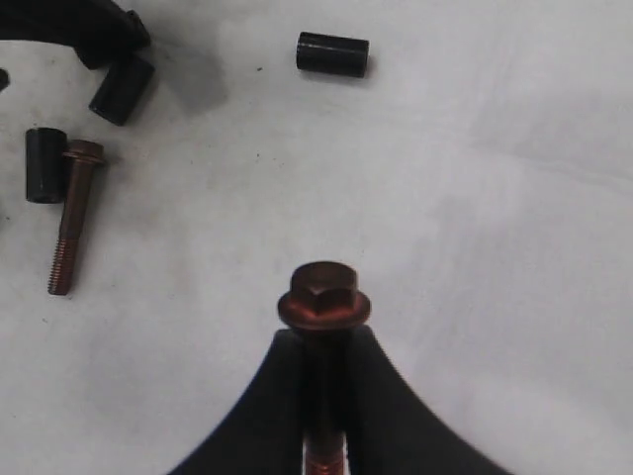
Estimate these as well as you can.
Depth estimate for the bolt located at 323,295, please. (in centimeters) Answer in a sentence.

The distance from the camera to the bolt located at 323,295 is 9 cm.

Estimate how far the bolt located at 323,295 lies from the loose sleeve located at 333,54 in the physical scene. (in centimeters) Answer in a sentence.

The loose sleeve located at 333,54 and the bolt located at 323,295 sit about 16 cm from each other.

Find the distance between the spot at 45,118 and the camera. (in centimeters) Answer in a sentence.

The camera is separated from the spot at 45,118 by 24 cm.

Estimate how far from the lens the loose sleeve located at 333,54 is. (in centimeters) Answer in a sentence.

From where the picture was taken, the loose sleeve located at 333,54 is about 23 cm away.

For this image, determine the depth of the spot at 607,360. (in centimeters) Answer in a sentence.

From the viewpoint of this photo, the spot at 607,360 is 22 cm away.

Under 12 cm from the camera, the spot at 87,181?

No.

